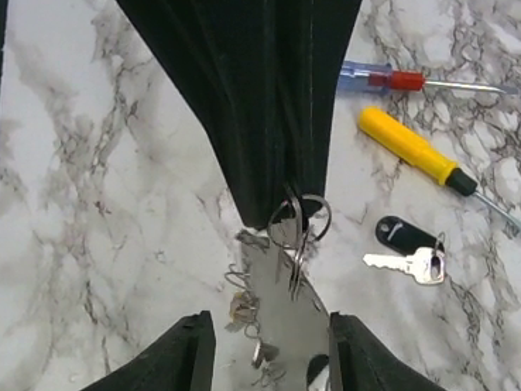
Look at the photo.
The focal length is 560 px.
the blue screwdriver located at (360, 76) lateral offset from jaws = 60 mm right.
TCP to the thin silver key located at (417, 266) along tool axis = 150 mm.
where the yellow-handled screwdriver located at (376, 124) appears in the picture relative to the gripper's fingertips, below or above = Above.
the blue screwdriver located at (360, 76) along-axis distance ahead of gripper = 292 mm.
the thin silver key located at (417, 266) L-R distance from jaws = 90 mm right.
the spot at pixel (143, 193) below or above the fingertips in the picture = Above.
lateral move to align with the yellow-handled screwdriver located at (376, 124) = 69 mm right.
